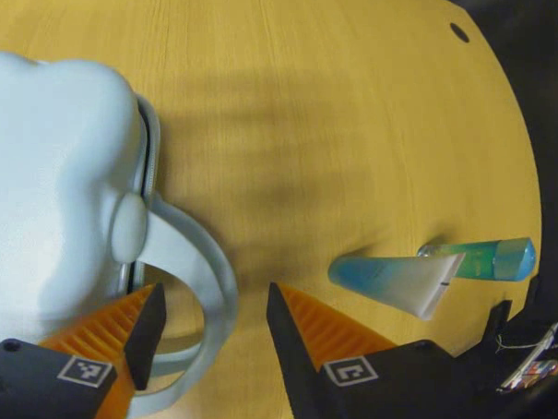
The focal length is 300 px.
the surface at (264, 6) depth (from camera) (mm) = 298
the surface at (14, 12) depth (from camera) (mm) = 177
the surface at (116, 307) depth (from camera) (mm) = 108
